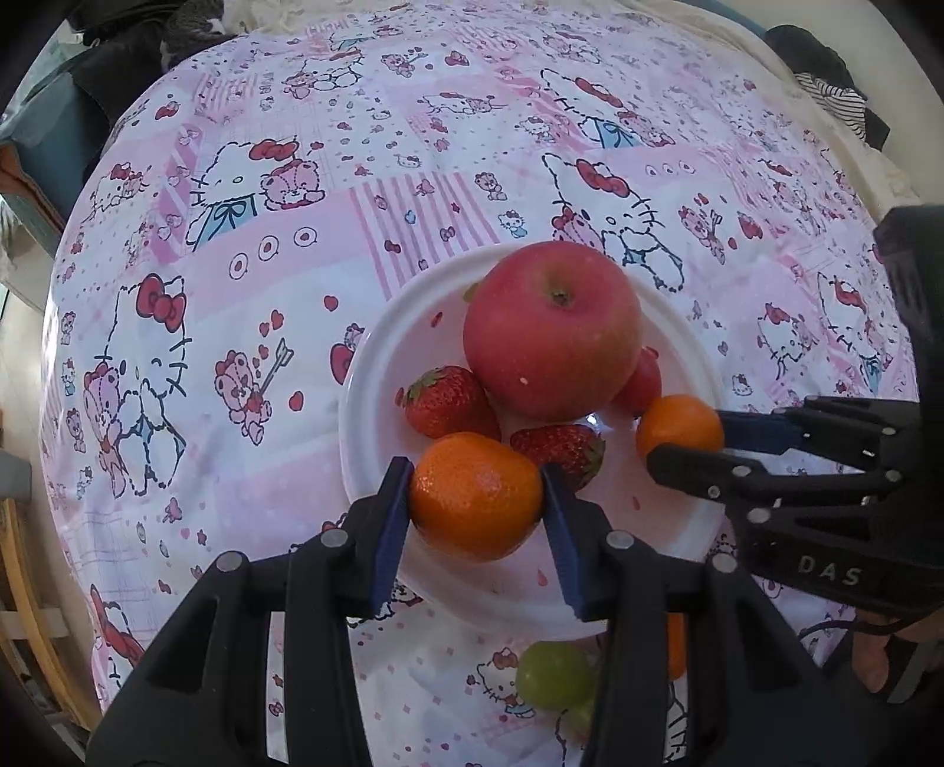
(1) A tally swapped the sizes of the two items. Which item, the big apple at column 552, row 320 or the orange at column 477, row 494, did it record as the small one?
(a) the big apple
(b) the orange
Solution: a
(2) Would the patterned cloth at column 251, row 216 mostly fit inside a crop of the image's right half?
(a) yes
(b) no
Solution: b
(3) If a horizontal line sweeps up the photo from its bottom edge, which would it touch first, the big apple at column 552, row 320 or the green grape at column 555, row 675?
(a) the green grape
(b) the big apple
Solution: a
